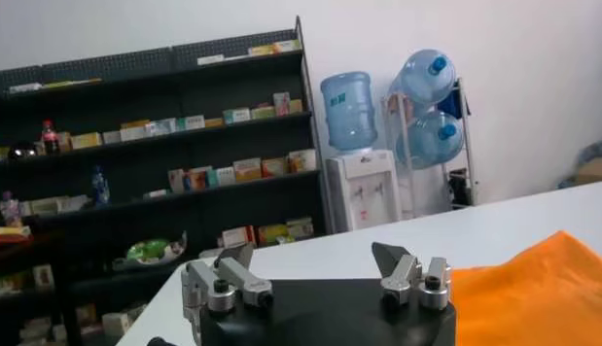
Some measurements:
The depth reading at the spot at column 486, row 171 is 2.12 metres.
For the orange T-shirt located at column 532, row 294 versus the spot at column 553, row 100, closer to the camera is the orange T-shirt located at column 532, row 294.
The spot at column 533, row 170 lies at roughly 2.16 metres from the camera.
